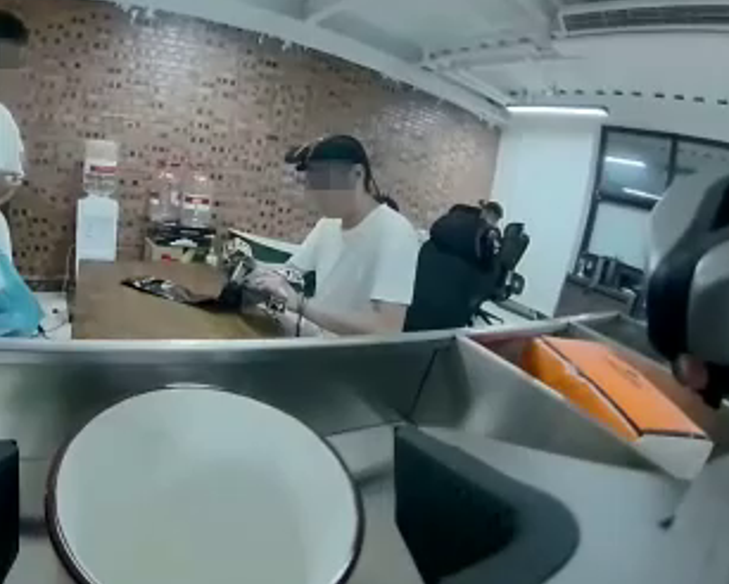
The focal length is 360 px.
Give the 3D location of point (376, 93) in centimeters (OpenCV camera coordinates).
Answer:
(24.3, -209.2, 369.0)

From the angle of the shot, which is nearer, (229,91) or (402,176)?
(229,91)

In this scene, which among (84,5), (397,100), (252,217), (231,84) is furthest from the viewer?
(397,100)

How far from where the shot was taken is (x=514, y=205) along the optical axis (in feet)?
17.606

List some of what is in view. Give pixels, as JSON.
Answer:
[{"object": "white cup", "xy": [203, 499]}]

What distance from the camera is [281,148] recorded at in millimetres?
3147

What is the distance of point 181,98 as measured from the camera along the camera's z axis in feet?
7.846

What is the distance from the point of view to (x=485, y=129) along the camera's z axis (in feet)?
16.784

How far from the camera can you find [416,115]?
4152 mm

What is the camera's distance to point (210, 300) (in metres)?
1.094

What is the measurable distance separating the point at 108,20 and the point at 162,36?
46.1 cm

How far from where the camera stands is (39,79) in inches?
62.56

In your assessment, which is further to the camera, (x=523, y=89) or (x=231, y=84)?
(x=523, y=89)

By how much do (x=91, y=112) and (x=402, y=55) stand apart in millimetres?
3294

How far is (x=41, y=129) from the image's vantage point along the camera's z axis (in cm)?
171.9

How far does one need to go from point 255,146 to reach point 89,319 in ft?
8.653

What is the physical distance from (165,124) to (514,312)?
475.6 centimetres

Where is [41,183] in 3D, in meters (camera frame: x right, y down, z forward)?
(-2.315, -0.829, 1.839)
